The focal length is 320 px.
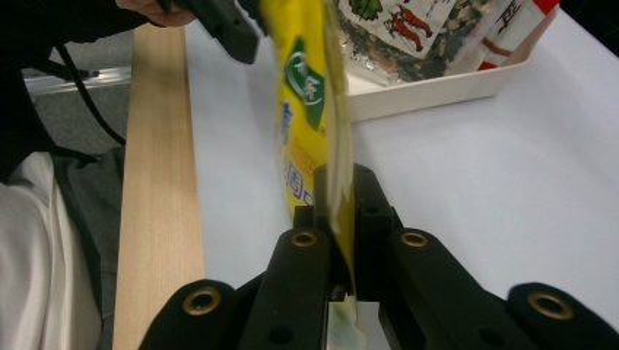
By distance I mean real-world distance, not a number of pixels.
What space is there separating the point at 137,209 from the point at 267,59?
0.706 ft

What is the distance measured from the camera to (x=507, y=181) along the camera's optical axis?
0.286 m

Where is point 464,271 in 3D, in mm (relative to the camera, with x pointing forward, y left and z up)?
(61, -30, -19)

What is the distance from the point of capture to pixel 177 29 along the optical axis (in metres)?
0.425

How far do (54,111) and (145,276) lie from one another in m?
1.260

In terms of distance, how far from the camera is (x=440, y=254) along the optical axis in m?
0.067

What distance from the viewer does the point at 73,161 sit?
37.4 cm

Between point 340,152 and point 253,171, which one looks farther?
point 253,171

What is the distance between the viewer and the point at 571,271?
24.4 cm

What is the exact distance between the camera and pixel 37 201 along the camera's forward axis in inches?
11.99

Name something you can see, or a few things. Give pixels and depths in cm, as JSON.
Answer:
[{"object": "white tray", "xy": [438, 91], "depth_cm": 29.8}]

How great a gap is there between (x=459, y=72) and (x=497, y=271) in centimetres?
17.8

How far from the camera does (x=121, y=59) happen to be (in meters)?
1.326

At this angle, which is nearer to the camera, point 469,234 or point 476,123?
point 469,234

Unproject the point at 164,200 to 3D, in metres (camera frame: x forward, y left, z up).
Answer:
(0.294, 0.134, -0.024)

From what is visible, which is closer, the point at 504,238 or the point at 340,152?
the point at 340,152

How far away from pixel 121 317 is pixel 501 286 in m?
0.290

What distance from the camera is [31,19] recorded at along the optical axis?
303 mm
